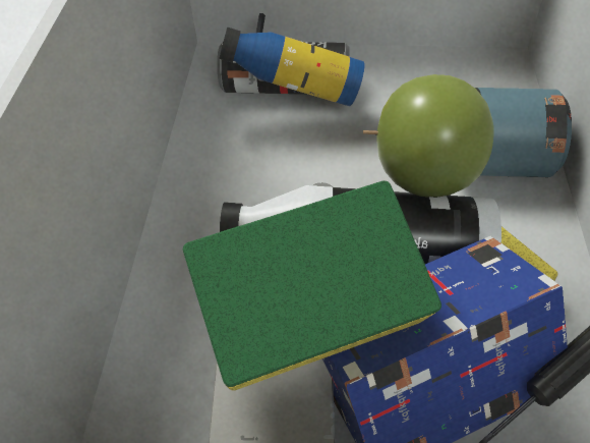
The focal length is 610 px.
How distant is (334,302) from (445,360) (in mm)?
75

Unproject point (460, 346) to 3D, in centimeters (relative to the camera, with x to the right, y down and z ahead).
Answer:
(8.9, 6.8, 32.8)

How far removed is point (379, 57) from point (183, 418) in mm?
447

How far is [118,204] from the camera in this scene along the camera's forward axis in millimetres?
477

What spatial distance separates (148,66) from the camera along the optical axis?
1.760ft

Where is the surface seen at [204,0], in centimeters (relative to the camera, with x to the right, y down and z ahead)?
(-9.9, -24.4, 67.2)

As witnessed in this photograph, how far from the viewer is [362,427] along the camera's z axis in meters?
0.33

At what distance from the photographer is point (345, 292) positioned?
304 mm

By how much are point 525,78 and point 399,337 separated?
1.418 ft

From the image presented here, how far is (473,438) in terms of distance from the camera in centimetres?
41.4

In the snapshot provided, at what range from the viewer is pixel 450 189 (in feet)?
1.32

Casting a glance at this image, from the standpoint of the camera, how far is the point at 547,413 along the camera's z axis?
1.386ft

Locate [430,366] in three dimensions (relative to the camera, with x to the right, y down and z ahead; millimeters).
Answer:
(73, 78, 327)

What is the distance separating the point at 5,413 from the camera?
324 millimetres

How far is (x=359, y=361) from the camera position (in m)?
0.33
